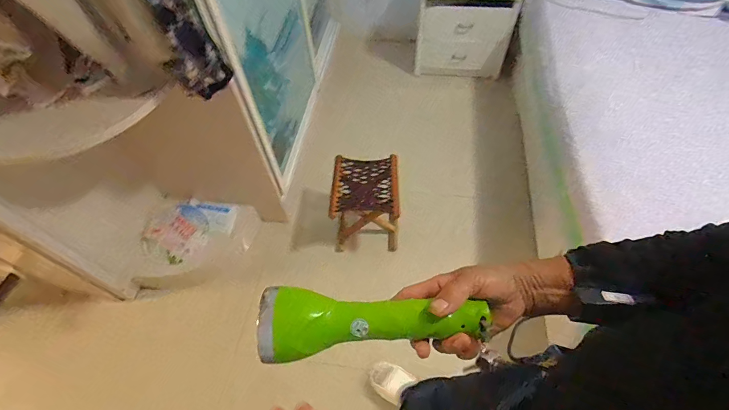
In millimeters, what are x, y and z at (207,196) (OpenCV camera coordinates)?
(-672, -35, 1516)

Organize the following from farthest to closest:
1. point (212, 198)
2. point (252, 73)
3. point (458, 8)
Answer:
point (458, 8) → point (212, 198) → point (252, 73)

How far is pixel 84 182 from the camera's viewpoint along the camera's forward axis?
119.3 centimetres

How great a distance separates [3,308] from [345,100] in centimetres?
181.3

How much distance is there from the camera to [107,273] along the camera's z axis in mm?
1219

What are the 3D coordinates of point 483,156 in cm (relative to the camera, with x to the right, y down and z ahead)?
(58.9, -23.9, 174.7)

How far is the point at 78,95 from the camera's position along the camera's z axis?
2.908 feet

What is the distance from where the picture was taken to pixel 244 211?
144.4 centimetres

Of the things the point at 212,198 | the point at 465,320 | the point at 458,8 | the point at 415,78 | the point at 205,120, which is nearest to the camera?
the point at 465,320

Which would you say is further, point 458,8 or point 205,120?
point 458,8

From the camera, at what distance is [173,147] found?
4.485ft

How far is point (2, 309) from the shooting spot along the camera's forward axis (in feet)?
4.43

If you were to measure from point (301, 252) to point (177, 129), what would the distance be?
0.70 meters

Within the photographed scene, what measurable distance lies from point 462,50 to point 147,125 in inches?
59.58

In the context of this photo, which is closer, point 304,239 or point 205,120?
point 205,120

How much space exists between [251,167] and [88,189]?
22.55 inches

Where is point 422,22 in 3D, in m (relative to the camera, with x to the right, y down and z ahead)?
(0.301, -0.944, 1.829)

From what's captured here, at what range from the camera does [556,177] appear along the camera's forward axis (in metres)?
1.63

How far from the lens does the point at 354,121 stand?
2.22 meters

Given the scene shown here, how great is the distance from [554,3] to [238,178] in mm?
1480

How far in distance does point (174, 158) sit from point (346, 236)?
0.74 meters

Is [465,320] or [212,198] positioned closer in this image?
[465,320]

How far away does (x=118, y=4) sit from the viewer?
0.72 meters
